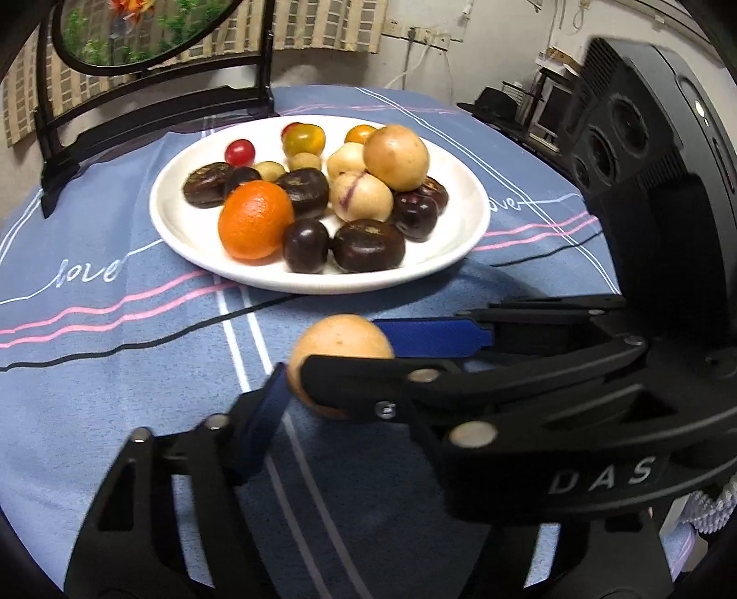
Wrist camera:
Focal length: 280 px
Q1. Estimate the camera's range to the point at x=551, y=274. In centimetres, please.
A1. 19.7 centimetres

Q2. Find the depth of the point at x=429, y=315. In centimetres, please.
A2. 15.4 centimetres

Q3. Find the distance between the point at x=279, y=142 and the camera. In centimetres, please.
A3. 25.1 centimetres

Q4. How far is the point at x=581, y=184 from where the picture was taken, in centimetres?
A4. 9.0 centimetres

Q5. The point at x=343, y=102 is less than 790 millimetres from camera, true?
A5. yes

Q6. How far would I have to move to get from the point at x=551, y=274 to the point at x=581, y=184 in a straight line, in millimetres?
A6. 126 millimetres

